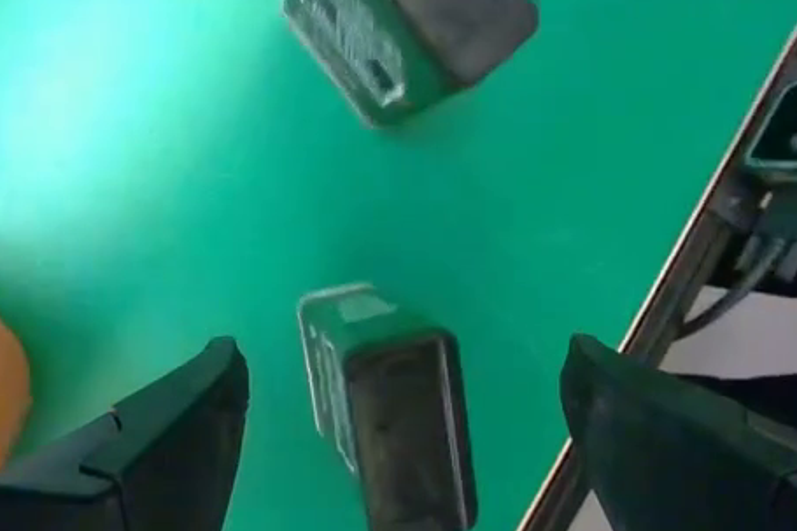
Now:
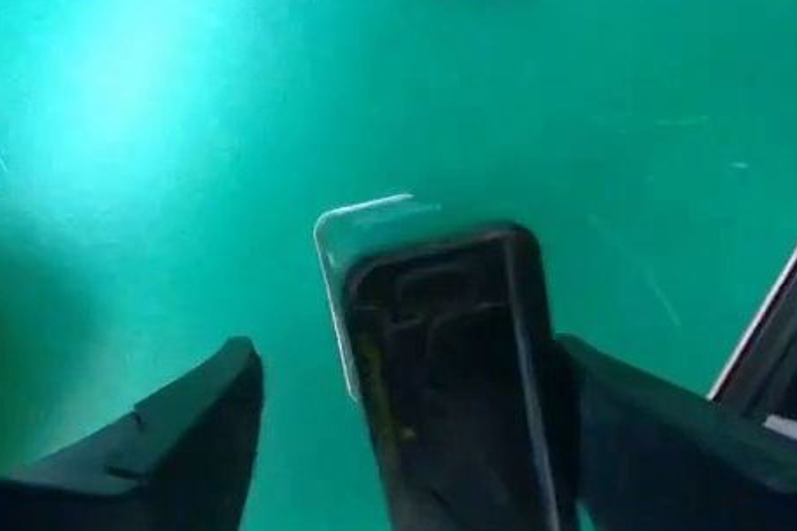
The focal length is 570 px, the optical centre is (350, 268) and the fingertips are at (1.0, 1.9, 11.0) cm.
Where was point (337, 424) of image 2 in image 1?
[305, 449]
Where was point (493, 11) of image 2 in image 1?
[433, 160]
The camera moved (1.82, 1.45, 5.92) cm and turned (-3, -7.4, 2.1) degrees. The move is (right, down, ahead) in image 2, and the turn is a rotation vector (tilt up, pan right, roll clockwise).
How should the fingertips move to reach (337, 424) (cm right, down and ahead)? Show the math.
Match in image 1: (305, 449)
Lens distortion: small
With the camera's turn undone = (305, 449) rotated by (3, 7.4, -2.1) degrees = (385, 417)
Shift in x = 385 - 337 = 48 px
Pixels from centre = 385 - 350 = 35 px
Depth = (focal length * move right - pixels from centre * move ahead) / shift = (570 * 1.82 - 35 * 5.92) / 48 = (1037.4 - 207.2) / 48 = 830.2 / 48 = 17.3 cm
Right of the camera = (x - centre x) * depth / focal length = (337 - 350) * 17.3 / 570 = -0.4 cm
Down from the camera = (y - centre y) * depth / focal length = (424 - 268) * 17.3 / 570 = 4.7 cm
From the fingertips = (right, down, depth) - fingertips = (-0.4, 4.7, 17.3) - (1.0, 1.9, 11.0) = (-1.4, 2.8, 6.3) cm
Between the fingers? no
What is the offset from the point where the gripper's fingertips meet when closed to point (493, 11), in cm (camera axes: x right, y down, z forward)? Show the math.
Match in image 1: (433, 160)
Lens distortion: small
With the camera's turn undone = (433, 160) rotated by (3, 7.4, -2.1) degrees = (507, 121)
Shift in y = 121 - 11 = 110 px
Pixels from centre = 121 - 268 = -147 px
Depth = (focal length * move down - pixels from centre * move ahead) / shift = (570 * 1.45 - (-147) * 5.92) / 110 = (826.5 - (-870.24)) / 110 = 1696.74 / 110 = 15.4 cm
Right of the camera = (x - centre x) * depth / focal length = (493 - 350) * 15.4 / 570 = 3.9 cm
Down from the camera = (y - centre y) * depth / focal length = (11 - 268) * 15.4 / 570 = -6.9 cm
From the fingertips = (right, down, depth) - fingertips = (3.9, -6.9, 15.4) - (1.0, 1.9, 11.0) = (2.9, -8.8, 4.4) cm
Between the fingers? no
